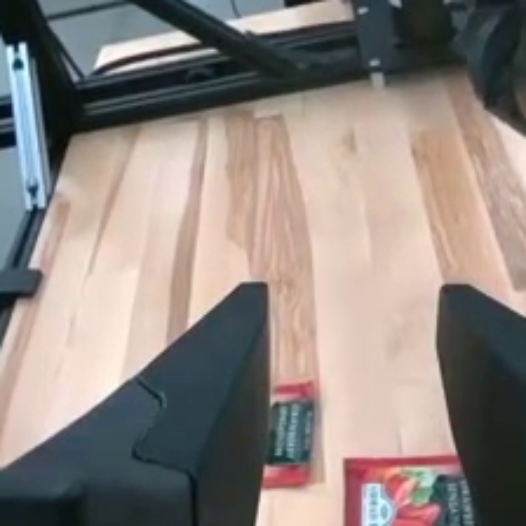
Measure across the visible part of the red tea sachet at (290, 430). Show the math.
Real span ~ 6.1 cm
Edge pixels: (286, 484), (295, 383)
Span in pixels = sqrt((295 - 286)**2 + (484 - 383)**2) = 101 px
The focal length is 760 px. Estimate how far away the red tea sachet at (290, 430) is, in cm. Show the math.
Depth = focal length * real span / span in pixels = 760 * 6.1 / 101 = 45.9 cm
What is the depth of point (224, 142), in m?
0.696
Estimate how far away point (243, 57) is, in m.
0.727
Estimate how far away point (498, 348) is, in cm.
8.3
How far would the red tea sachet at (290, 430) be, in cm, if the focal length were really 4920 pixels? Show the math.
Depth = focal length * real span / span in pixels = 4920 * 6.1 / 101 = 297.1 cm
